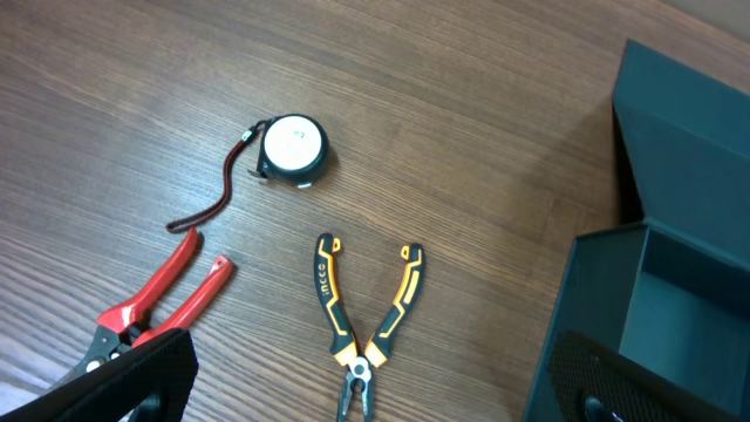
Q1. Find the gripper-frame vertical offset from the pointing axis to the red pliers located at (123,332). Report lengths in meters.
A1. down: 0.129 meters

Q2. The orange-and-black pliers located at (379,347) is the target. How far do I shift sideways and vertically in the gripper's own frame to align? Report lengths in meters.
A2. right: 0.003 meters / down: 0.151 meters

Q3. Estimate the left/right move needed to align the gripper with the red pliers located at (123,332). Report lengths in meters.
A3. left: 0.185 meters

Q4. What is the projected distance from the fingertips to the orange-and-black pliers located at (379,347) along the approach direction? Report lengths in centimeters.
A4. 14.7 centimeters

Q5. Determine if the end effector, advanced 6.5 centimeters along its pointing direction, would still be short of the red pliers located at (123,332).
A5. yes

